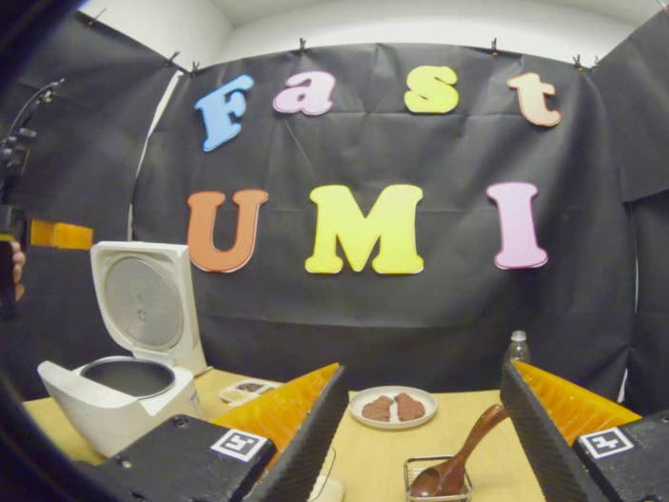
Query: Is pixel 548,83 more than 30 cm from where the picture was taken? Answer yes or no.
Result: yes
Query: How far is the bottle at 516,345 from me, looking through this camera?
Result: I'd say 50.9 cm.
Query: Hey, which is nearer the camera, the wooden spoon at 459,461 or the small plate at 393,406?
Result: The wooden spoon is closest.
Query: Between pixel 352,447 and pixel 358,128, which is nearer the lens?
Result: The closer one is pixel 352,447.
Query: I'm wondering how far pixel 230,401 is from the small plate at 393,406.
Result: My estimate is 39.5 cm.
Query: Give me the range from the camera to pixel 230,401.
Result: 63.3 cm or so.
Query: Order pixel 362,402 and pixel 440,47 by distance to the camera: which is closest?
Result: Pixel 362,402 is closer to the camera.
